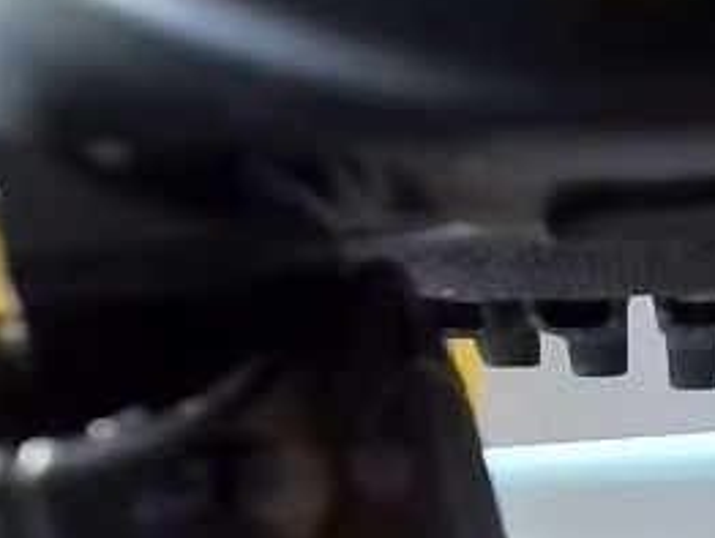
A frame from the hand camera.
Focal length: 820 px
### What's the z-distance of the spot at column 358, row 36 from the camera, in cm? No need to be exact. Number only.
6

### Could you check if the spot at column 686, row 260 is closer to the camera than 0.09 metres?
Yes.

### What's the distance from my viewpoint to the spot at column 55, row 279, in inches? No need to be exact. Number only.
3

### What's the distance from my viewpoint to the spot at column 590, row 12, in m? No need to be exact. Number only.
0.06

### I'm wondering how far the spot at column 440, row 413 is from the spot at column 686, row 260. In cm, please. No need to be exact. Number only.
3

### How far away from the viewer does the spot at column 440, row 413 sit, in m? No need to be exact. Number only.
0.07

